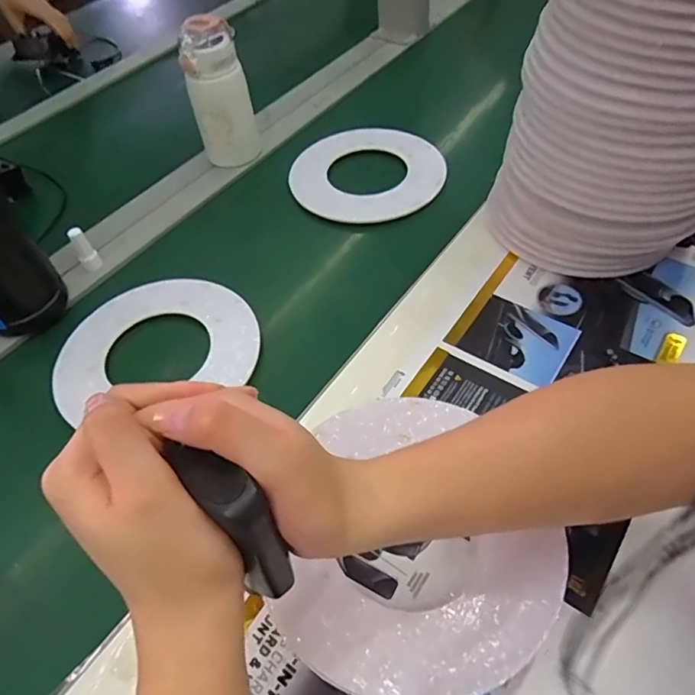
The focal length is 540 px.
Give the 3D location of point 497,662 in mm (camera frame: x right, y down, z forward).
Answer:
(84, 177, 300)

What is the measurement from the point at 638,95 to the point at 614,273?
185 mm

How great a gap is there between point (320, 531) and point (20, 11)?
1.091m

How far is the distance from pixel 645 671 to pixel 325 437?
0.831 ft

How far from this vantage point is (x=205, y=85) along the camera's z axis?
63.1 cm

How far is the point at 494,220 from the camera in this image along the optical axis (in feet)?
1.855

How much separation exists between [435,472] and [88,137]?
81.7 centimetres

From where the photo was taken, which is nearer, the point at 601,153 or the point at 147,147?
the point at 601,153

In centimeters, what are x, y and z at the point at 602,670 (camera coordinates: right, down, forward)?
(16.1, 20.4, 33.9)

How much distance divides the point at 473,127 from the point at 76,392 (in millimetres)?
598

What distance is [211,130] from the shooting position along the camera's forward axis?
67.7cm

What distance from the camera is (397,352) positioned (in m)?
0.497

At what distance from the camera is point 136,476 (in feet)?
0.643

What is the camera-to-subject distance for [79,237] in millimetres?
577

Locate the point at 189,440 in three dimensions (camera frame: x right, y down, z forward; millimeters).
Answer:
(-61, 36, 209)

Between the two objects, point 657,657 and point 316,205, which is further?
point 316,205

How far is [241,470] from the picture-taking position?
0.208 metres

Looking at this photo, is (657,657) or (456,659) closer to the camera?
(456,659)

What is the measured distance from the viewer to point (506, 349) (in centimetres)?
49.3

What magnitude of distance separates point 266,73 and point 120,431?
1.267 metres

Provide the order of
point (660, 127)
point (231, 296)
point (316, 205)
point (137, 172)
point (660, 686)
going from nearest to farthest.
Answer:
1. point (660, 686)
2. point (660, 127)
3. point (231, 296)
4. point (316, 205)
5. point (137, 172)

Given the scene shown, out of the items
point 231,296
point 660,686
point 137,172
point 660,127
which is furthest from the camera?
point 137,172

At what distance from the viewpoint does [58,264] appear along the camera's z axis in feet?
1.909
